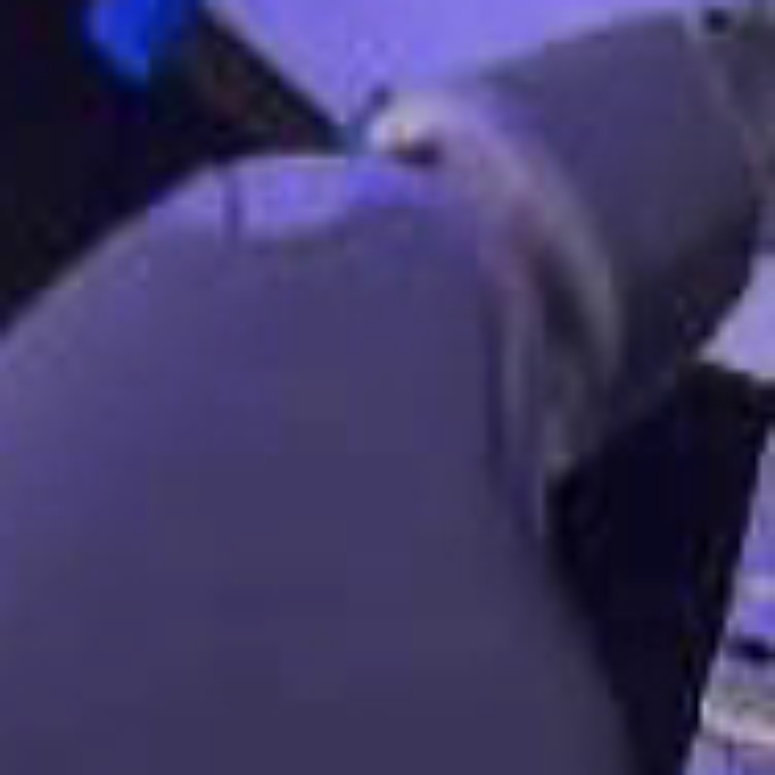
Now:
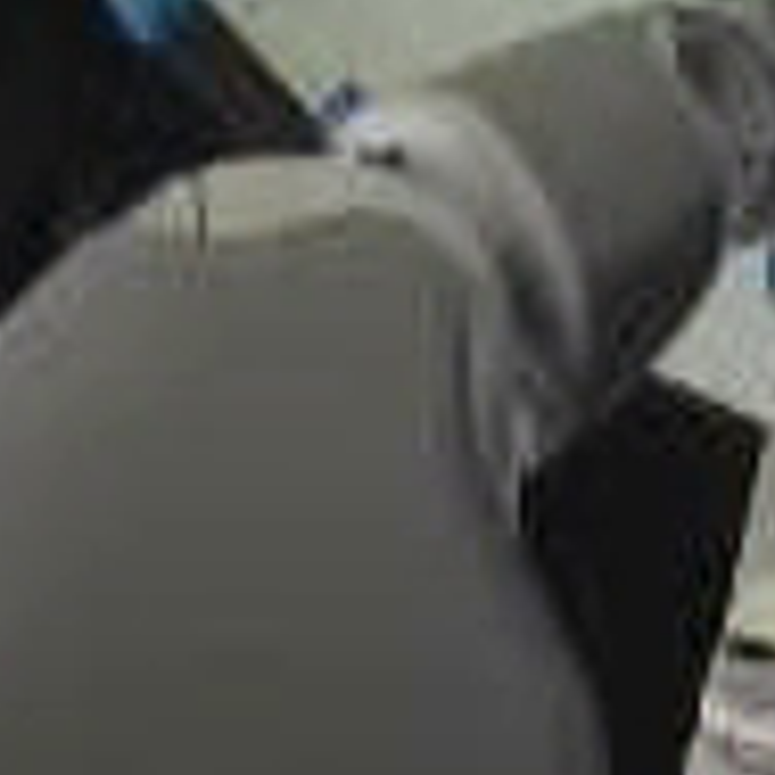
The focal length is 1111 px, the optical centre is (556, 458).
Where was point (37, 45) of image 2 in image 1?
[57, 88]
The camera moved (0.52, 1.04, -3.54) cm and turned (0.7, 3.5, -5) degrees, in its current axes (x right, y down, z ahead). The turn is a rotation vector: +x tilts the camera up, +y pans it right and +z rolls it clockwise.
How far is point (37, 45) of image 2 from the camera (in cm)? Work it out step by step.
Match in image 1: (57, 88)
Lens distortion: too large to triangulate
Estimated depth ≈ 59.7 cm
